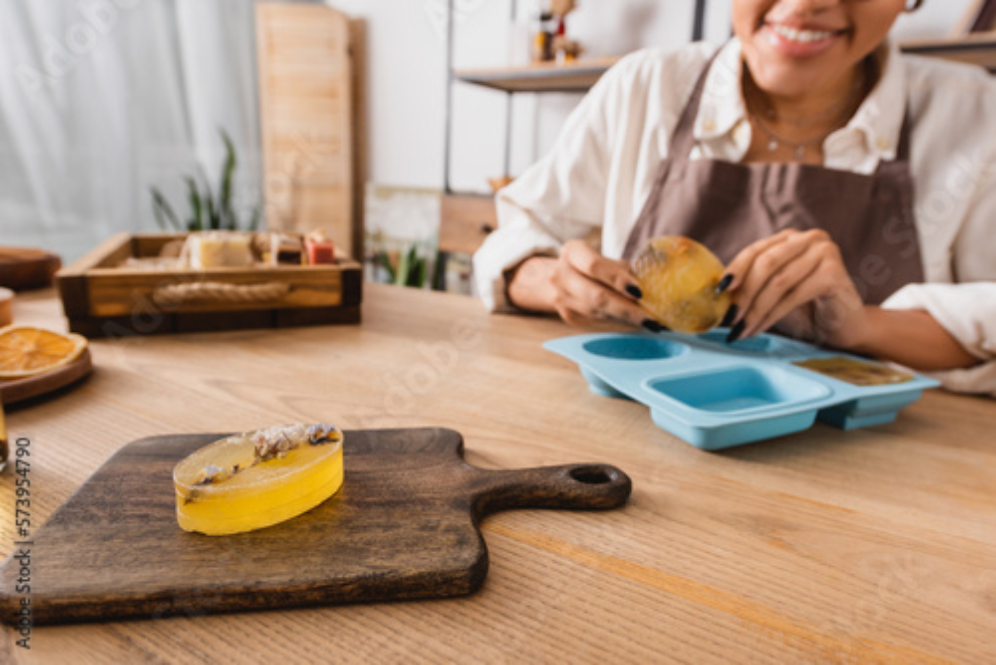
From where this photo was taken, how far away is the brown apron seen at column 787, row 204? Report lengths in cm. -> 71.5
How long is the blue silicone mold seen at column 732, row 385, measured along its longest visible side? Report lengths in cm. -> 24.7
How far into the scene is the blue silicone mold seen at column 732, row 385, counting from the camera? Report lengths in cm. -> 51.2
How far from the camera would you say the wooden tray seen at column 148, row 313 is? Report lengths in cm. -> 63.3
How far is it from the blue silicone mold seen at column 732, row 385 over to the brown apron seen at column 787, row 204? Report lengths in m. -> 0.281
